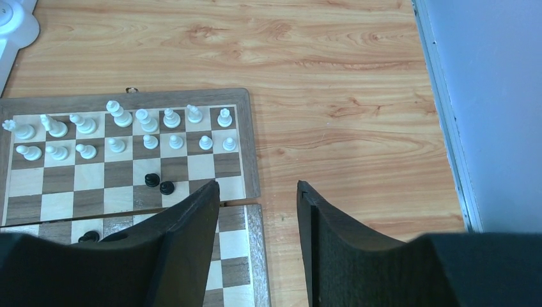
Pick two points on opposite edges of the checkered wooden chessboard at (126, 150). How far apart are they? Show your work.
Actual size ≈ 14.1 cm
Opposite edges: (124, 94), (130, 211)
Size in pixels = √((130 - 124)² + (211 - 94)²) = 117 px
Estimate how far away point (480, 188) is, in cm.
45.0
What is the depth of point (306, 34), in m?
0.427
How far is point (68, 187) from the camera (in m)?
0.298
